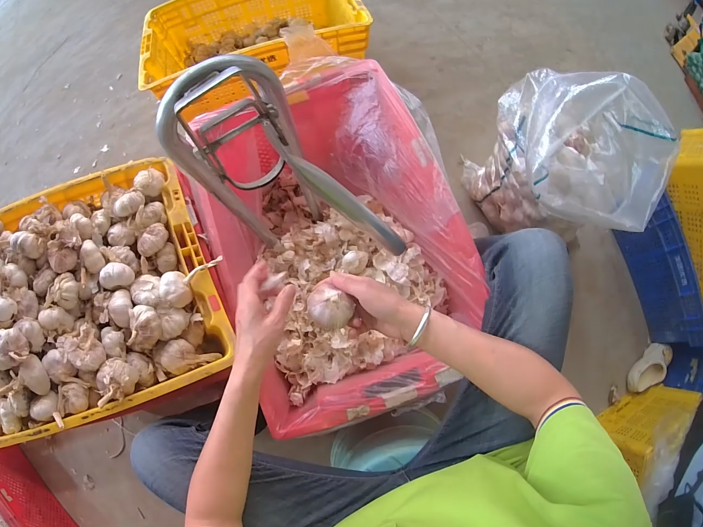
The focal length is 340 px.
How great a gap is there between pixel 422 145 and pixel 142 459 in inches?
26.16

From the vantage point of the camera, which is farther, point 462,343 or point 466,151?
point 466,151

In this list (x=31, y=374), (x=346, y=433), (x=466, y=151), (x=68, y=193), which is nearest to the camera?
(x=31, y=374)

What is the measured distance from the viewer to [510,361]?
1.117 feet

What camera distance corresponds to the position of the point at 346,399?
1.638 ft

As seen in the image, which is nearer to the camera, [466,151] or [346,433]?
[346,433]

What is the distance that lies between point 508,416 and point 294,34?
0.74m

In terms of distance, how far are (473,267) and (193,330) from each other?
467 mm

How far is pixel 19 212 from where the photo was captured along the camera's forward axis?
345 millimetres

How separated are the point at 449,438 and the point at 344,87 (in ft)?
2.16

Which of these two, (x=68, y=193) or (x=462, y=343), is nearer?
(x=462, y=343)

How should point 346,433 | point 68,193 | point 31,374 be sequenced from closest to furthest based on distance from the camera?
point 31,374, point 68,193, point 346,433

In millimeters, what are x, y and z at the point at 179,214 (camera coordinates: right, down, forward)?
(-283, -82, 499)

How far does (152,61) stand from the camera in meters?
0.64

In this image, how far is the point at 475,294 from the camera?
0.55 meters

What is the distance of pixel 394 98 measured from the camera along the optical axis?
0.59m

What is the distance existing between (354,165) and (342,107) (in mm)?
122

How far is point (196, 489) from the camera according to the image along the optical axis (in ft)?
0.93

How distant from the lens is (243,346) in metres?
0.36

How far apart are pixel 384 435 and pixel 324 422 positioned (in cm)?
17.4

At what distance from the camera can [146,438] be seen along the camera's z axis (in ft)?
1.11

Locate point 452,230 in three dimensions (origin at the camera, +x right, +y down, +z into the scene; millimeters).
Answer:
(171, -54, 545)

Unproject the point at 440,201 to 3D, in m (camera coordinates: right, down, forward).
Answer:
(0.154, -0.104, 0.555)
